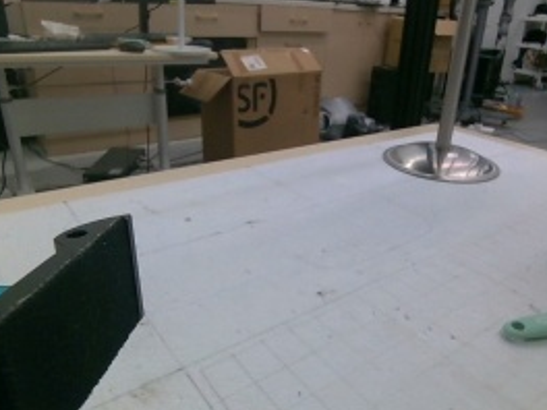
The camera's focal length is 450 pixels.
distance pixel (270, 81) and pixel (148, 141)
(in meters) About 0.995 m apart.
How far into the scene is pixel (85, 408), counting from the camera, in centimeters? It's 22.3 cm away.
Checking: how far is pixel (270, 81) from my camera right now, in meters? Around 1.935 m.
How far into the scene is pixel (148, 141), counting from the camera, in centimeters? It's roughly 262.5 cm from the lens.
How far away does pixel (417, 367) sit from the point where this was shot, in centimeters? About 24.6 cm from the camera.
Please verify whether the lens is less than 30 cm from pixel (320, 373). Yes.
